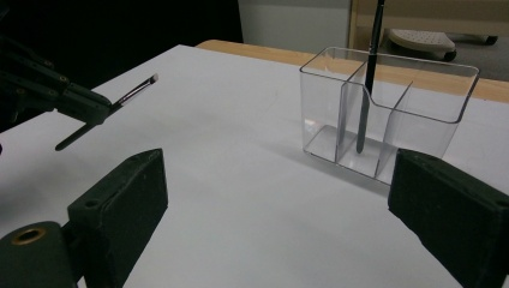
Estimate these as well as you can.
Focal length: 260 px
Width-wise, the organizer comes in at 5 inches.
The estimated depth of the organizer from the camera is 9 inches.
